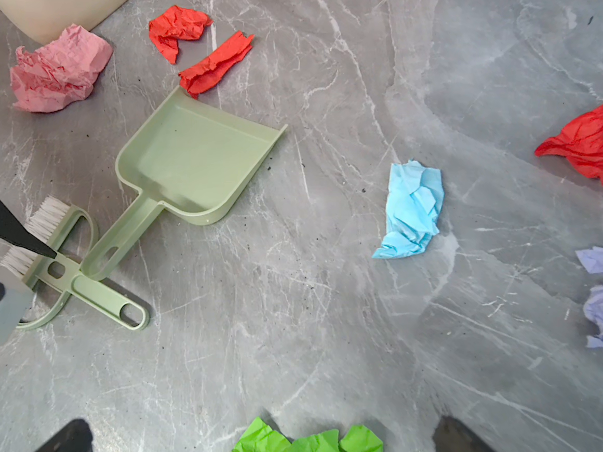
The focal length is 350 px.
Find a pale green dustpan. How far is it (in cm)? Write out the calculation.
Position in the image: (189, 161)
Edges: (108, 274), (223, 112)
Apparent size = sqrt((223 - 108)^2 + (274 - 112)^2) = 199 px
Real size ≈ 17.6 cm
Depth = focal length * real size / apparent size = 350 * 17.6 / 199 = 31.0 cm
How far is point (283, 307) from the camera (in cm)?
25.8
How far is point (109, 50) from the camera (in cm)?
40.9
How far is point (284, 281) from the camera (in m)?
0.27
